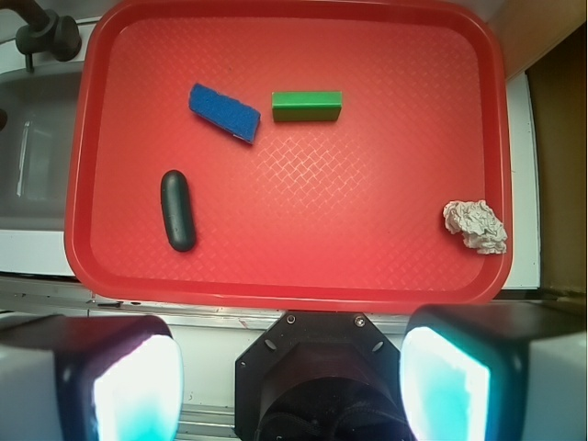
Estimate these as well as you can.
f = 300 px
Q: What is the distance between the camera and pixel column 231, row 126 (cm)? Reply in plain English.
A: Looks like 27.9 cm.
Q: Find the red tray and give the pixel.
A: column 294, row 292
